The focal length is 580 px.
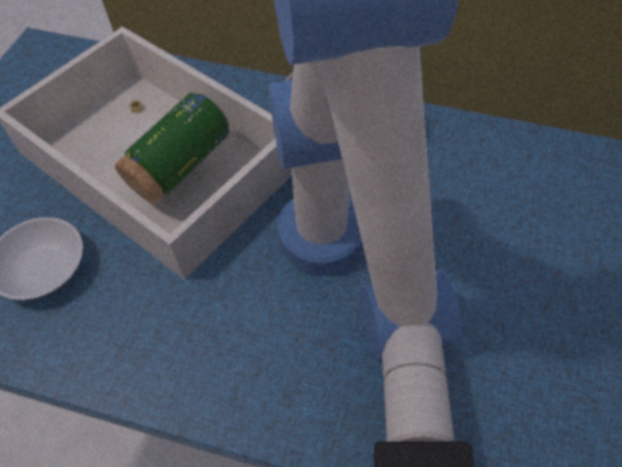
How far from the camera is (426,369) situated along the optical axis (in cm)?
51.0

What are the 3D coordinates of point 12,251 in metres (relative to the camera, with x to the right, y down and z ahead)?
(-0.337, 0.020, 0.663)

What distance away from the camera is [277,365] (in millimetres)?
597

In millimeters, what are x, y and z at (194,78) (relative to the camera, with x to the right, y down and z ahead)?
(-146, -195, 727)

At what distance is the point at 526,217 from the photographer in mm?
688

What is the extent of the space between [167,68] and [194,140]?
15.9cm

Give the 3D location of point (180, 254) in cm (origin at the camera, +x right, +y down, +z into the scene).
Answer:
(-13.8, 2.2, 61.8)

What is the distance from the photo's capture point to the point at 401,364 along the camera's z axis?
51.7 cm

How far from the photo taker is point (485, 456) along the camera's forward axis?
545 millimetres

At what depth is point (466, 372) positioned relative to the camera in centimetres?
58.8

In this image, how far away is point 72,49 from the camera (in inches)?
34.13

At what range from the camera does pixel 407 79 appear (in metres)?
0.321

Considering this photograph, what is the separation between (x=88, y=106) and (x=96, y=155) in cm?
8.9

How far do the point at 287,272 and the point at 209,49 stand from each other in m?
0.624

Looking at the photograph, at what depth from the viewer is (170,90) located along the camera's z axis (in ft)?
2.612

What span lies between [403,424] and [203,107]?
403 mm
